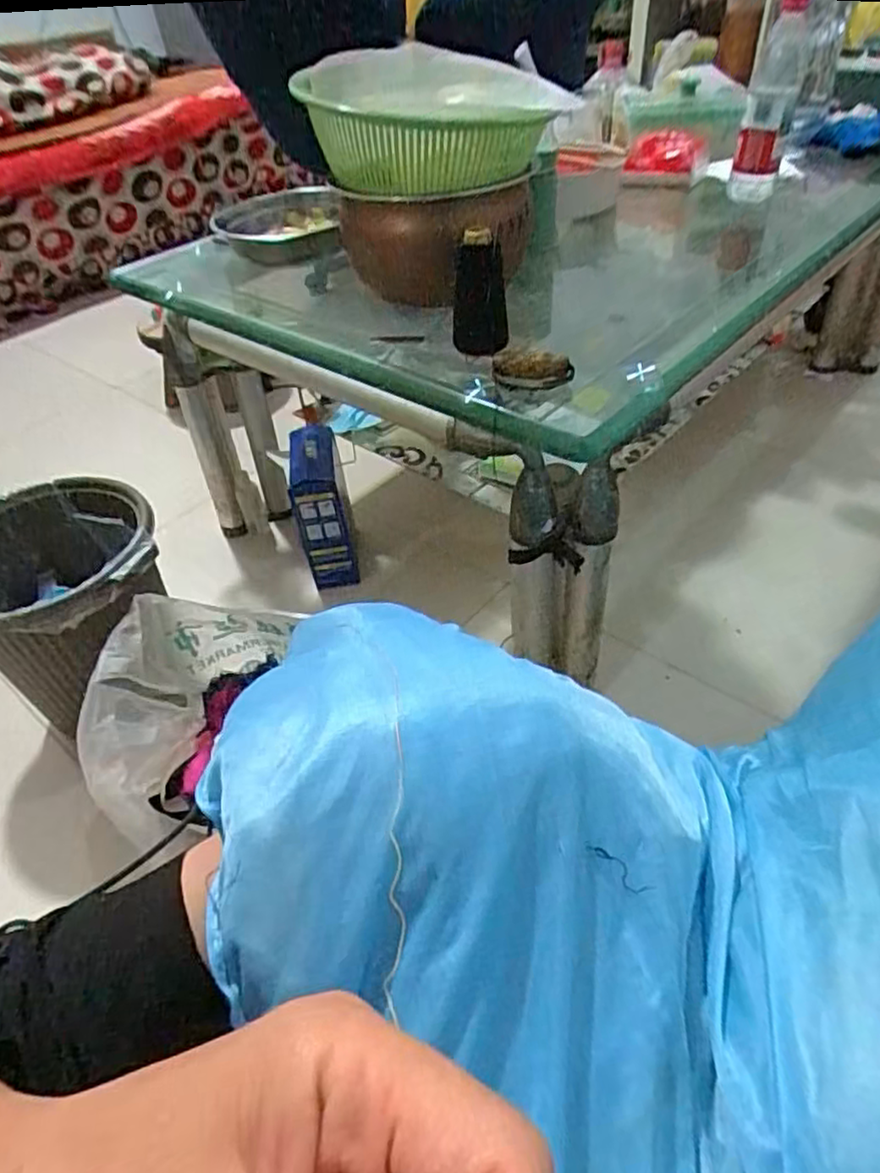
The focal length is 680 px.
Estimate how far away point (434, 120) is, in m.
0.660
